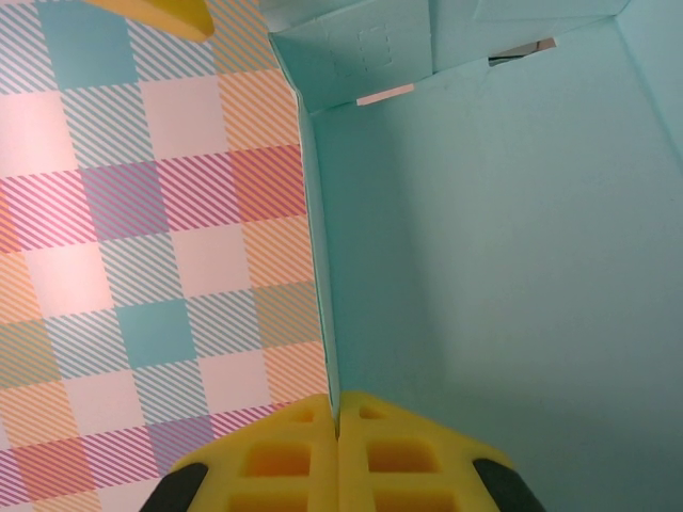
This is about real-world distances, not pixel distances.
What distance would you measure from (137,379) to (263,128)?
37.3 centimetres

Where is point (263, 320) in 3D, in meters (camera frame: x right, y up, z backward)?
(-0.097, -0.085, -0.564)

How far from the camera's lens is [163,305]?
54.3 centimetres

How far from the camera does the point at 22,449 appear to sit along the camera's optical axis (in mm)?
570

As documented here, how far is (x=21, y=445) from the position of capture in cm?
56.8

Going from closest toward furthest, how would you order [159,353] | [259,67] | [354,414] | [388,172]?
[354,414]
[388,172]
[259,67]
[159,353]

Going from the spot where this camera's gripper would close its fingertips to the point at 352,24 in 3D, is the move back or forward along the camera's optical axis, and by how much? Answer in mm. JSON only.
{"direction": "forward", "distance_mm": 22}

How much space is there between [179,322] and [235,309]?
0.245 feet

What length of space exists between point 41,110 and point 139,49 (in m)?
0.132

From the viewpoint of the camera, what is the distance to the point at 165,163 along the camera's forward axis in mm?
501

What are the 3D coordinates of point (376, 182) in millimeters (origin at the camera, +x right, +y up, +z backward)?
(13, 23, -129)

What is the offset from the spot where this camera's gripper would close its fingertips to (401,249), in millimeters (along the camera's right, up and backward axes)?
(19, 38, -30)

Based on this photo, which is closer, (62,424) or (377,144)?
(377,144)

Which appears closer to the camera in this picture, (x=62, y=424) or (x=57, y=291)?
(x=57, y=291)

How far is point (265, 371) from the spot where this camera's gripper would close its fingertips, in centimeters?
51.5

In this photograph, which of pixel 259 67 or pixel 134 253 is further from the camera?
pixel 134 253

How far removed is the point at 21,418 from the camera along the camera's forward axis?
1.833 ft

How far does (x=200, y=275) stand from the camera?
21.23 inches

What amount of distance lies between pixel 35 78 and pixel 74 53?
5.1 cm

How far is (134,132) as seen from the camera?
489 mm

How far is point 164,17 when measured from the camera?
0.094m

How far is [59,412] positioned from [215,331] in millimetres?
241

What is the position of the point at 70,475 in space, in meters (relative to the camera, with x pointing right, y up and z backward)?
(-0.375, -0.309, -0.587)

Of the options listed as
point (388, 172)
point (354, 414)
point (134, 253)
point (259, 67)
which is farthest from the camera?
point (134, 253)

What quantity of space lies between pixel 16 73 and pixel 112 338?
1.078 ft

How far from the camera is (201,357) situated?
567 mm

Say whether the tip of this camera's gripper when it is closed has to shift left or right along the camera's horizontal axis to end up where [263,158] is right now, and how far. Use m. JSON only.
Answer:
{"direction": "left", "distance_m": 0.089}
